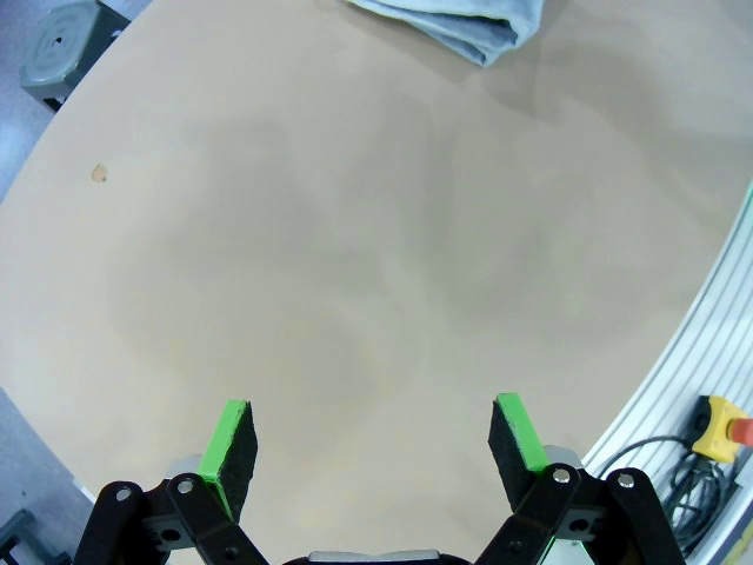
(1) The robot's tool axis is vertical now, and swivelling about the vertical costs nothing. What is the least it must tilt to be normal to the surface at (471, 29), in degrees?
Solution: about 4 degrees
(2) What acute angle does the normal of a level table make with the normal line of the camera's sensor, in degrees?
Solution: about 1 degree
